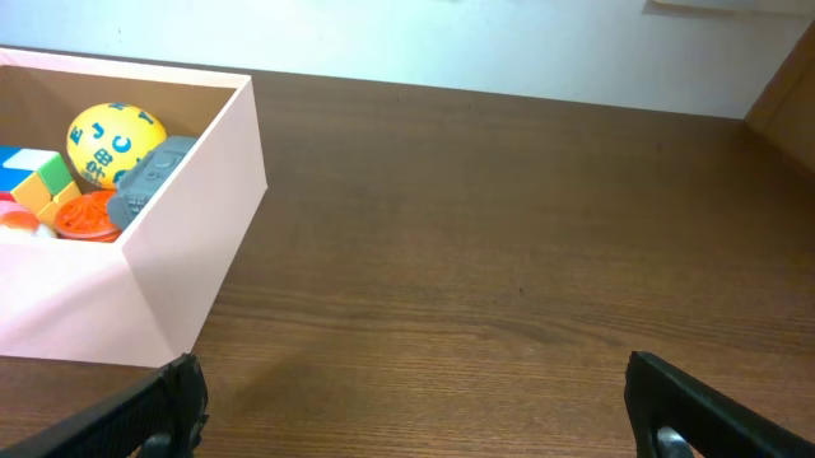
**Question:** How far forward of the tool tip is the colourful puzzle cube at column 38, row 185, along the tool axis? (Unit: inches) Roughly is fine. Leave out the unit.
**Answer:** 8

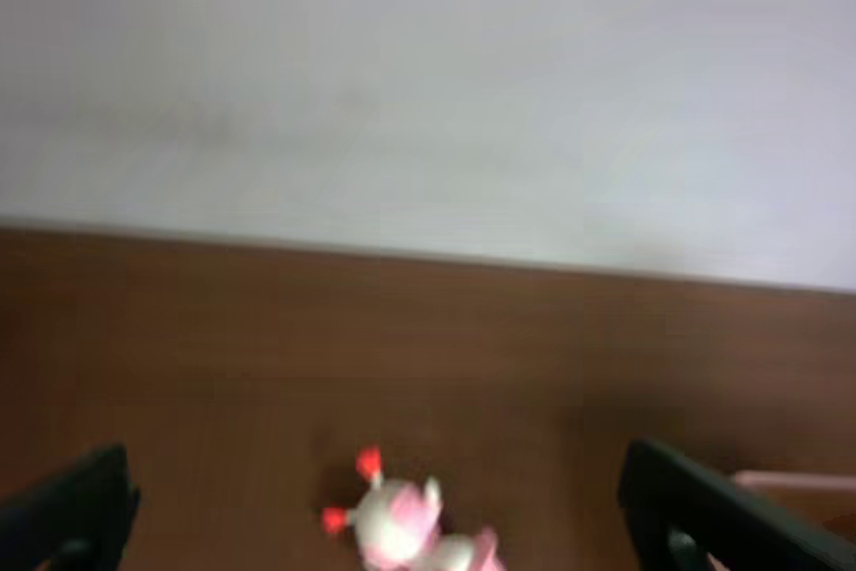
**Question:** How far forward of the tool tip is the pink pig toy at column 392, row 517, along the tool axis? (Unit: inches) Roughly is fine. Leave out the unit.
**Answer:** 7

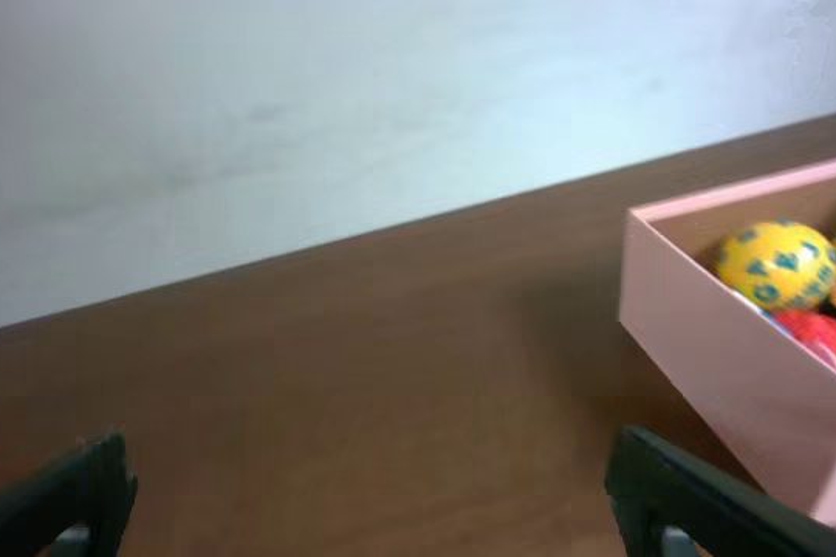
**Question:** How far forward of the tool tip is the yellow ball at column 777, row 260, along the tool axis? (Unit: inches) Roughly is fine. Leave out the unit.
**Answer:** 9

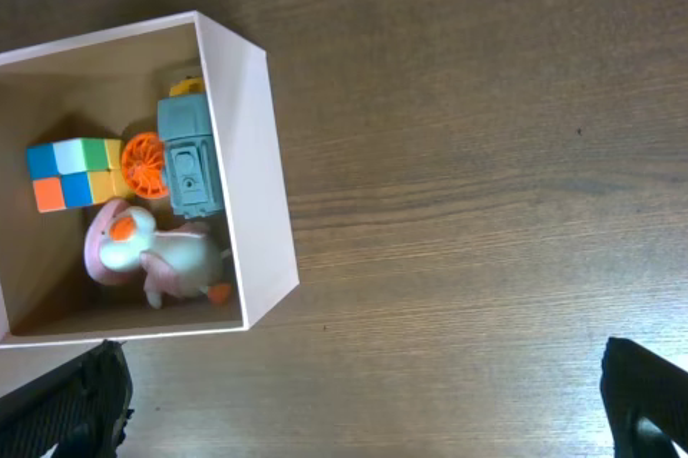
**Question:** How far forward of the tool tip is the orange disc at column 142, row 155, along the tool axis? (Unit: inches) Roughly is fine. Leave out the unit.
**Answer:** 10

